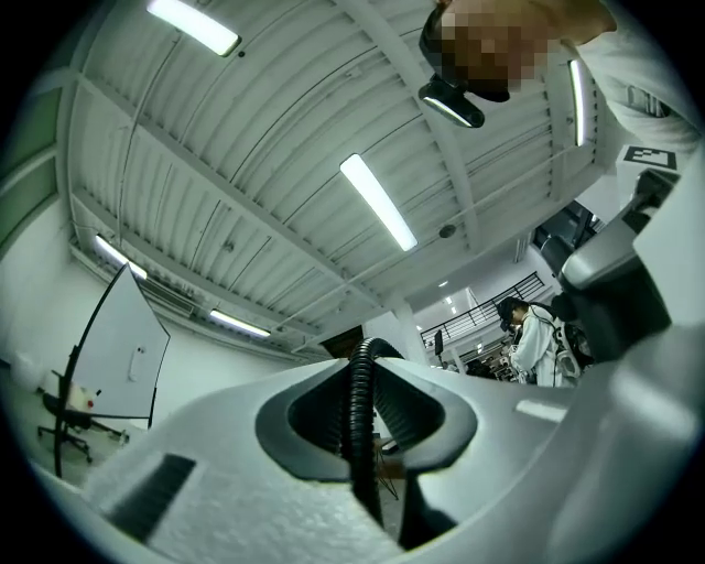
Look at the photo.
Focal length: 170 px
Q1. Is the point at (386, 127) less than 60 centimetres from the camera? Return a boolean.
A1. false

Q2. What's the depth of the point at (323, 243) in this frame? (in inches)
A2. about 81.1 inches

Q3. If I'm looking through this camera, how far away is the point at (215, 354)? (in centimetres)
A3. about 274.6 centimetres

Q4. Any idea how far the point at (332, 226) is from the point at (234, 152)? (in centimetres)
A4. about 128.4 centimetres

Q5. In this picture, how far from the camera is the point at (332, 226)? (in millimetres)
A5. about 1898 millimetres

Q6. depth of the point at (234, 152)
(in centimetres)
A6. about 110.2 centimetres

